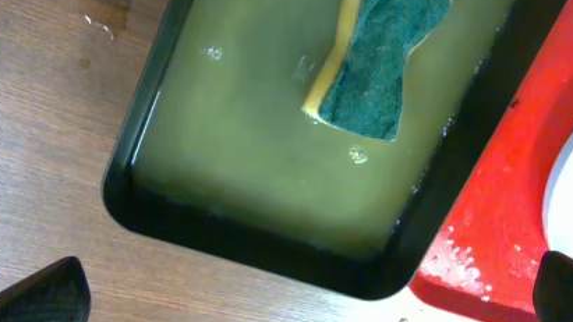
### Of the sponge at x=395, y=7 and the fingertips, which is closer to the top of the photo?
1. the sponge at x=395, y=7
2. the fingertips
1

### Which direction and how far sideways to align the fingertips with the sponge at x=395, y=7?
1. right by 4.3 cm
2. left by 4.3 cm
1

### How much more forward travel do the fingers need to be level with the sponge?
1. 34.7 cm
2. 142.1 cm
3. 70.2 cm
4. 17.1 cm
4

